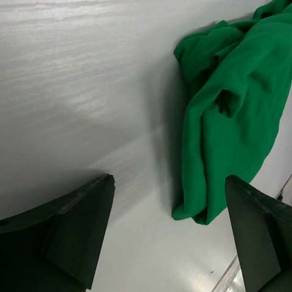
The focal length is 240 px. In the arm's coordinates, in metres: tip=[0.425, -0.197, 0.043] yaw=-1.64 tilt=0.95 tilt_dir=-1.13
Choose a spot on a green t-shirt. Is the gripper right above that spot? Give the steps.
Green t-shirt: pixel (237, 109)
Spot straight below the gripper: (137, 161)
Offset right in the image ≈ 0.045 m
Offset up in the image ≈ 0.034 m
Image right, in the arm's axes = (cos(yaw), sin(yaw)) = (cos(-1.64), sin(-1.64)) = (-0.069, -0.998)
Image up, in the arm's axes = (-sin(yaw), cos(yaw)) = (0.998, -0.069)
Move = offset right × image right + offset up × image up = 0.045 × (-0.069, -0.998) + 0.034 × (0.998, -0.069) = (0.031, -0.047) m
Goal = tip + move = (0.425, -0.197) + (0.031, -0.047) = (0.456, -0.244) m
Distance to move = √(0.031² + (-0.047)²) = 0.056 m
Lined up (within 0.02 m)? 0.056 ≥ 0.02, so no
